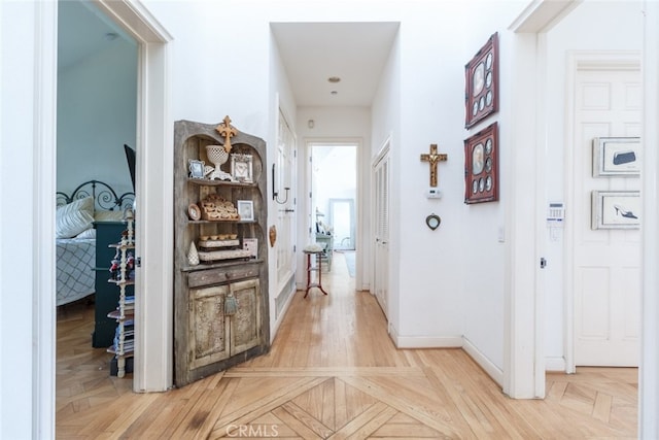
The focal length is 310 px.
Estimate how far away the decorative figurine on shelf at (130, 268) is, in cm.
241.6
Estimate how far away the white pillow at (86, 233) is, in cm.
411.7
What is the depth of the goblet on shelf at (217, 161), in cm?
250.6
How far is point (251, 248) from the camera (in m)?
2.686
